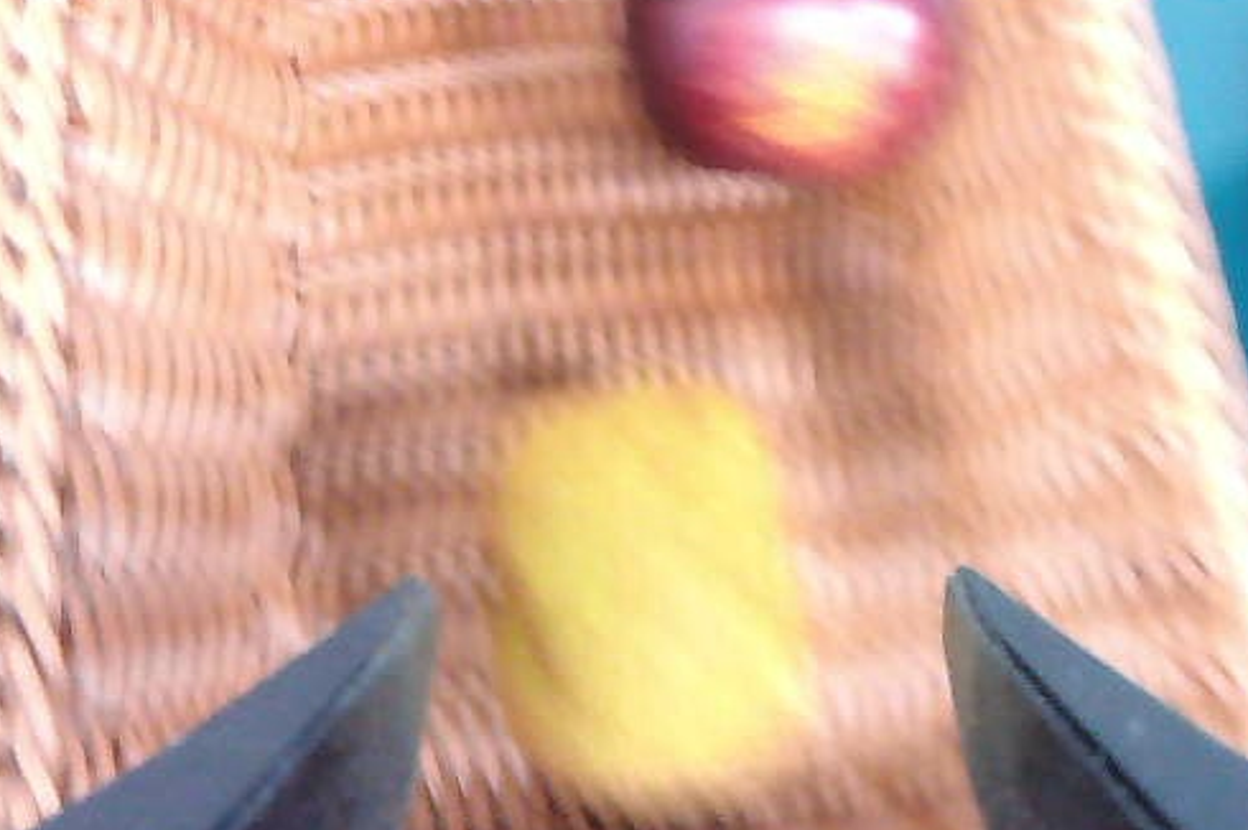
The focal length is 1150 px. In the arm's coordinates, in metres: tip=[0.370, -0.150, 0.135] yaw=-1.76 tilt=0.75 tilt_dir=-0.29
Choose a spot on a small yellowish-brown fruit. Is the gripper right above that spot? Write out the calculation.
Small yellowish-brown fruit: pixel (645, 597)
Going straight down, the gripper lands at: (666, 667)
Offset right in the image ≈ -0.003 m
Offset up in the image ≈ 0.010 m
Image right, in the arm's axes = (cos(yaw), sin(yaw)) = (cos(-1.76), sin(-1.76)) = (-0.188, -0.982)
Image up, in the arm's axes = (-sin(yaw), cos(yaw)) = (0.982, -0.188)
Move = offset right * image right + offset up * image up = -0.003 * (-0.188, -0.982) + 0.010 * (0.982, -0.188) = (0.010, 0.001) m
Goal = tip + move = (0.370, -0.150) + (0.010, 0.001) = (0.380, -0.149) m
Length of the move = sqrt(0.010^2 + 0.001^2) = 0.010 m
Lined up (within 0.02 m)? 0.010 < 0.02, so yes
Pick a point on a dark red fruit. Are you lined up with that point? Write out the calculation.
Dark red fruit: pixel (795, 14)
Going straight down, the gripper lands at: (666, 667)
Offset right in the image ≈ 0.021 m
Offset up in the image ≈ 0.108 m
Image right, in the arm's axes = (cos(yaw), sin(yaw)) = (cos(-1.76), sin(-1.76)) = (-0.188, -0.982)
Image up, in the arm's axes = (-sin(yaw), cos(yaw)) = (0.982, -0.188)
Move = offset right * image right + offset up * image up = 0.021 * (-0.188, -0.982) + 0.108 * (0.982, -0.188) = (0.102, -0.041) m
Goal = tip + move = (0.370, -0.150) + (0.102, -0.041) = (0.472, -0.191) m
Length of the move = sqrt(0.102^2 + (-0.041)^2) = 0.110 m
Lined up (within 0.02 m)? 0.110 >= 0.02, so no
